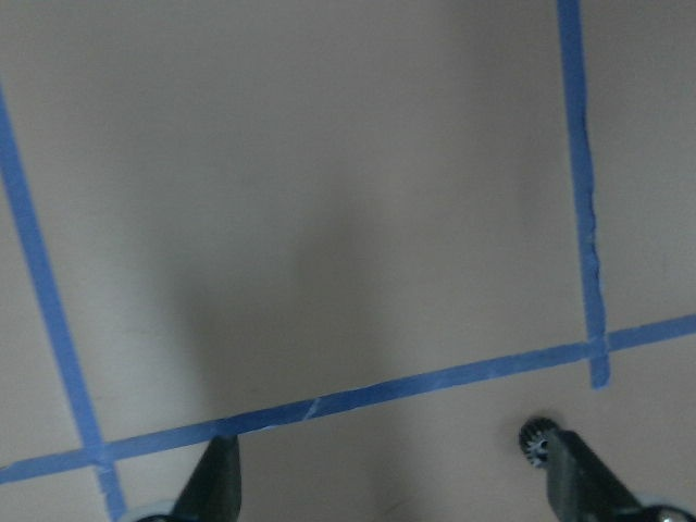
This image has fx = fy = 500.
[request] how far away is the spot at pixel 39,207 from the camera in this shot
I need it in centimetres.
[reply] 22.0 cm.
[request] What's the depth to the spot at pixel 596,72? I need it in centimetres.
[reply] 21.9 cm.
[request] Find the distance between the spot at pixel 556,274 and the camera. I need it in centimetres.
[reply] 23.5 cm.
[request] Checking: how far is the spot at pixel 650,38 from my camera right now? I need it in centimetres.
[reply] 21.7 cm.
[request] Would you say the spot at pixel 526,424 sits under 40 cm away from the camera?
[reply] Yes.
[request] Find the distance between the spot at pixel 238,381 and the spot at pixel 526,424. I need it in centimetres.
[reply] 14.2 cm.
[request] Could you estimate how far the spot at pixel 555,405 is from the camera? I need it in centimetres.
[reply] 24.7 cm.
